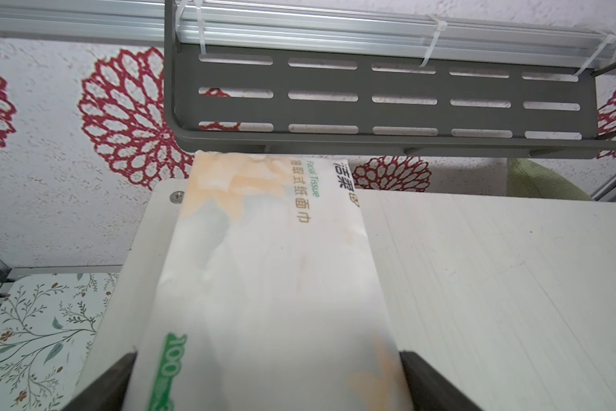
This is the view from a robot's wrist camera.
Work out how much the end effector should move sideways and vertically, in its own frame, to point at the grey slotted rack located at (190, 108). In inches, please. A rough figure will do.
left by 3 in and up by 2 in
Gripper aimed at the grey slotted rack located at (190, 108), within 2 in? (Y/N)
N
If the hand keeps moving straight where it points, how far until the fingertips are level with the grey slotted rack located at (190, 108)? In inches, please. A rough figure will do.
8 in
